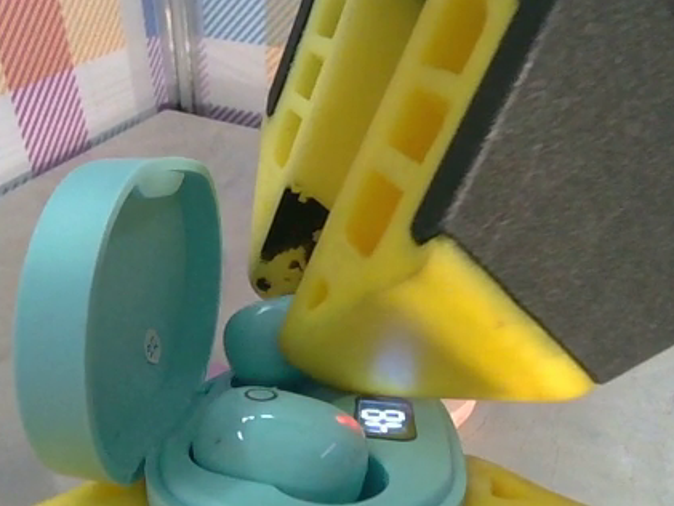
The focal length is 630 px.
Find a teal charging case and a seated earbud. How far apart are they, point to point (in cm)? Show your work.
Teal charging case: at (117, 295), depth: about 8.0 cm
Seated earbud: at (292, 442), depth: about 6.9 cm
Offset across the image: about 2.7 cm
Depth offset = 8.0 - 6.9 = 1.1 cm
Straight-line distance = sqrt(offset across the image^2 + depth offset^2) = sqrt(2.7^2 + 1.1^2) = 2.9 cm
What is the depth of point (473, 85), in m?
0.062
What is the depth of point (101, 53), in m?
0.714
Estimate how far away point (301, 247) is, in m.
0.110
